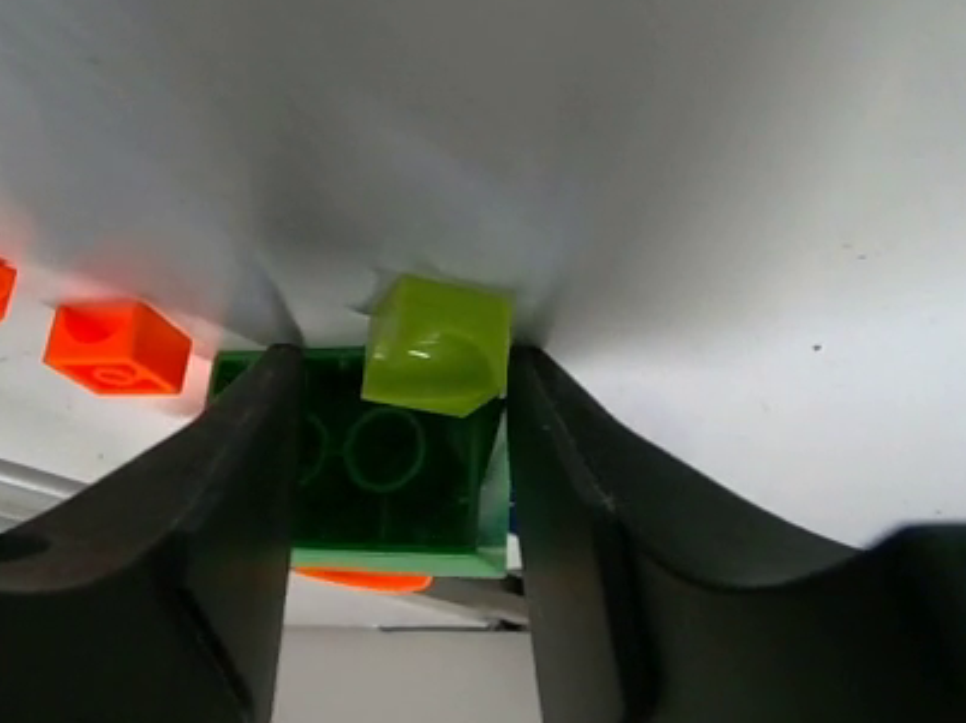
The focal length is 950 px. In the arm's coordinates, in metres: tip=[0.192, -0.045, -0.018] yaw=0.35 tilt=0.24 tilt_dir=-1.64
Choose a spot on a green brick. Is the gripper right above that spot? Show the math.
Green brick: pixel (404, 488)
Going straight down, the gripper lands at: (401, 360)
Gap right in the picture: about 0.003 m
Gap up in the picture: about 0.001 m
Picture right, in the arm's axes = (cos(yaw), sin(yaw)) = (cos(0.35), sin(0.35)) = (0.939, 0.343)
Picture up, in the arm's axes = (-sin(yaw), cos(yaw)) = (-0.343, 0.939)
Move = gap right * picture right + gap up * picture up = 0.003 * (0.939, 0.343) + 0.001 * (-0.343, 0.939) = (0.002, 0.002) m
Goal = tip + move = (0.192, -0.045) + (0.002, 0.002) = (0.194, -0.043) m
Distance to move = sqrt(0.002^2 + 0.002^2) = 0.003 m
Lined up (within 0.02 m)? 0.003 < 0.02, so yes
